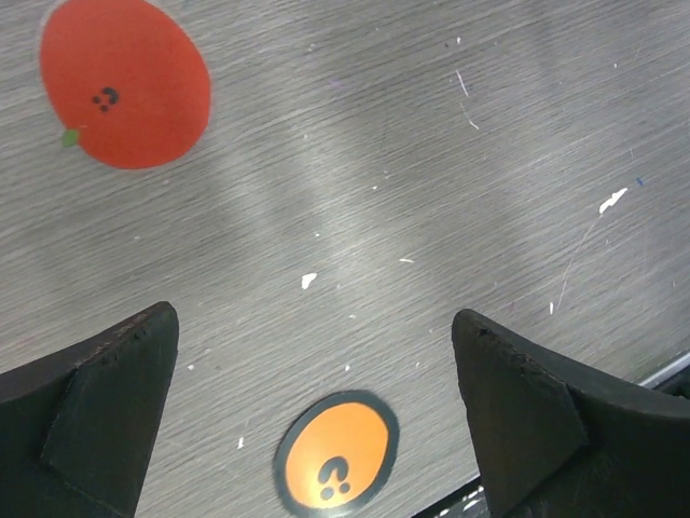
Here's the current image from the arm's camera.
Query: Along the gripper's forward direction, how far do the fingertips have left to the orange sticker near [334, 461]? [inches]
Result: 0.5 inches along the approach axis.
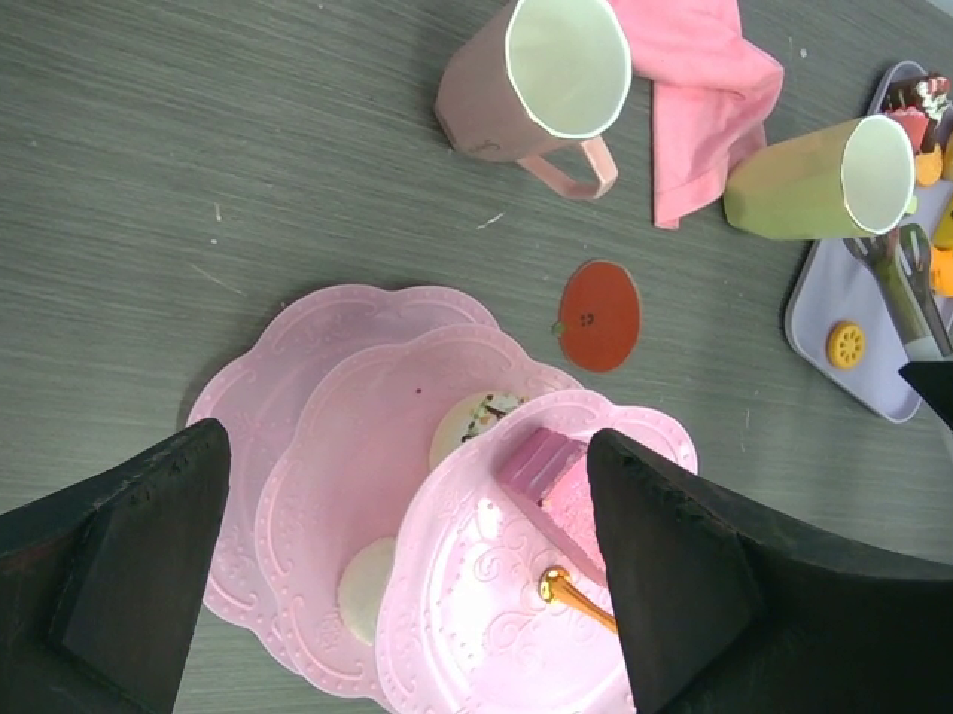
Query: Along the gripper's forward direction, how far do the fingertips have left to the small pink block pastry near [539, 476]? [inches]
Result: 1.0 inches along the approach axis.
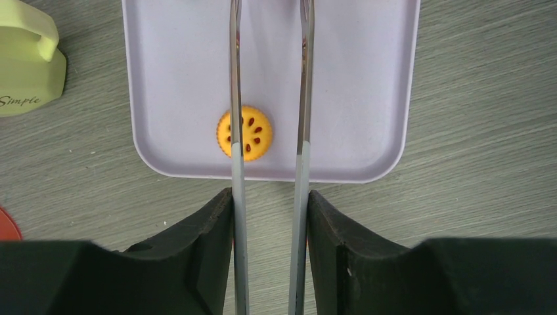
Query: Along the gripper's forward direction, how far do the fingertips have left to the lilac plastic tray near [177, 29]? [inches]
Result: 5.7 inches along the approach axis.
